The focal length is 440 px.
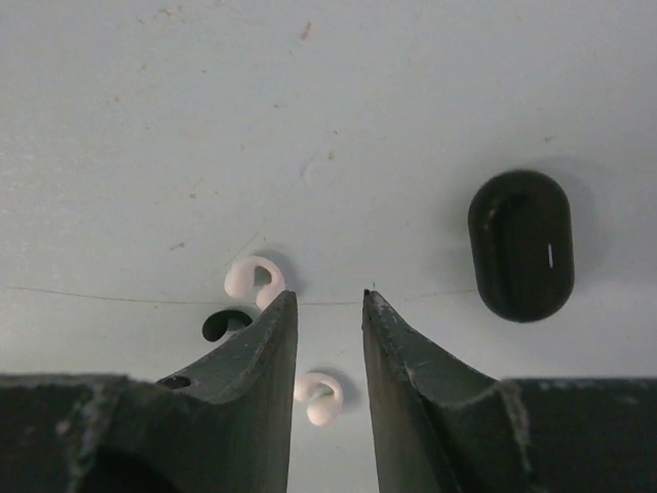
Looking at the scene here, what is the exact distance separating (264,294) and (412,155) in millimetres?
90

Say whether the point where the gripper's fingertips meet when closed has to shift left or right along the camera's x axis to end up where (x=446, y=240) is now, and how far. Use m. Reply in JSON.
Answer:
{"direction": "right", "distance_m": 0.053}

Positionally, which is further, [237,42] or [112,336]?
[112,336]

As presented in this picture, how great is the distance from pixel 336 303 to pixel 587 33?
0.152 metres

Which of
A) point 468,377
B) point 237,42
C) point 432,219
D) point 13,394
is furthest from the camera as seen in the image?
point 432,219

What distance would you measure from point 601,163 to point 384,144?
0.091 m

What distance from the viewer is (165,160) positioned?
0.634ft

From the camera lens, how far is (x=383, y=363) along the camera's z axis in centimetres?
8.8

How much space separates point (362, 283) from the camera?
0.208 m

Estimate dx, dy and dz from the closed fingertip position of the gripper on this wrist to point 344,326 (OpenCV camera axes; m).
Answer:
(0.007, 0.021, 0.068)

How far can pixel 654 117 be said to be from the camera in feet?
0.575

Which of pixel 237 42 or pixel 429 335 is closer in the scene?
pixel 237 42

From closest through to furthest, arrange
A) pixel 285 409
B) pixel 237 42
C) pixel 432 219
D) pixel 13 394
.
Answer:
pixel 13 394
pixel 285 409
pixel 237 42
pixel 432 219

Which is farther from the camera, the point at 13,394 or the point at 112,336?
the point at 112,336

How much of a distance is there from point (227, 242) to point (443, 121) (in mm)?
109

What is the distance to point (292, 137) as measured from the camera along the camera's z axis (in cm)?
18.6

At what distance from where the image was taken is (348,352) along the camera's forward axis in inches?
8.75

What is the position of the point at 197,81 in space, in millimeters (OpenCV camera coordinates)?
(-54, -68, 181)

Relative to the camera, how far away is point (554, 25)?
0.166 meters

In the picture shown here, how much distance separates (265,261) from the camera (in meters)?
0.203

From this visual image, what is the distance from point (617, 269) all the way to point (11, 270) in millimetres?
289

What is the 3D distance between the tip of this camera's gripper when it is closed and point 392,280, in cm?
6.5

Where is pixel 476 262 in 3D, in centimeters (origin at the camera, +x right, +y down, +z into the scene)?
(6.3, 0.7, 18.6)

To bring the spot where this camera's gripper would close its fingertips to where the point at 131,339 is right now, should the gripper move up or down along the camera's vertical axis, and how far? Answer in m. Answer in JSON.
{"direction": "down", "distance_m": 0.030}

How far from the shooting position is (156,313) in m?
0.221

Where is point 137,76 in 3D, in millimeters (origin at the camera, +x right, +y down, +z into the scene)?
(-79, -70, 181)

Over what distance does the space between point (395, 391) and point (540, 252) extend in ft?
0.412
